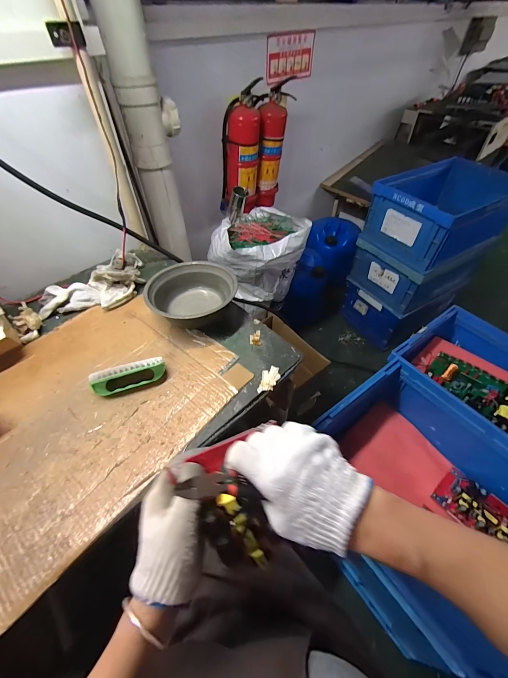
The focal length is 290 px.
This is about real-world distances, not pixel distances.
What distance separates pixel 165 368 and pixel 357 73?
6.252 ft

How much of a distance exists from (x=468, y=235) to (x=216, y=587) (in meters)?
1.357

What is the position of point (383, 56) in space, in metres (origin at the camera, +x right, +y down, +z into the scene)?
(0.710, -1.546, 1.575)

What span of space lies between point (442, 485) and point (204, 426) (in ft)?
2.287

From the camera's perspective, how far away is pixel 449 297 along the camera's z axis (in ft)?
4.685

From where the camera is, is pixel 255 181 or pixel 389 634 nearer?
pixel 389 634

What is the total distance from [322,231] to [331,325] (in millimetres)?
530

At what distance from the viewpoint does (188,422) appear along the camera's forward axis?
1.561 ft

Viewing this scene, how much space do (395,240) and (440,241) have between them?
18.5cm

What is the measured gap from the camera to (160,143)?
0.804 metres

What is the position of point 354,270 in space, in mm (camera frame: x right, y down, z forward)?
(508, -346, 1455)

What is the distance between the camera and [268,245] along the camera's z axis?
3.191 feet

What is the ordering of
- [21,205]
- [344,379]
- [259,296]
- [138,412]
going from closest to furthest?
[138,412], [21,205], [259,296], [344,379]

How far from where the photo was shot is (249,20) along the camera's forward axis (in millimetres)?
1015

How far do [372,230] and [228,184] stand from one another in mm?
659

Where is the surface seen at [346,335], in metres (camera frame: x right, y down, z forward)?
(0.513, -0.017, 1.603)

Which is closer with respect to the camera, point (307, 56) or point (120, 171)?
point (120, 171)

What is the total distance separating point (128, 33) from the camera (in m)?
0.630

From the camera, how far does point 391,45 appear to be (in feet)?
5.137

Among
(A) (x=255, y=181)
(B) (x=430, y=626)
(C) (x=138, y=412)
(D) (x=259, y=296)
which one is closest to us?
(C) (x=138, y=412)

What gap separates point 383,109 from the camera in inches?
70.55

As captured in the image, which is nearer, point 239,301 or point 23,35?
point 23,35

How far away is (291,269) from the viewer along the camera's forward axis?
1.081m
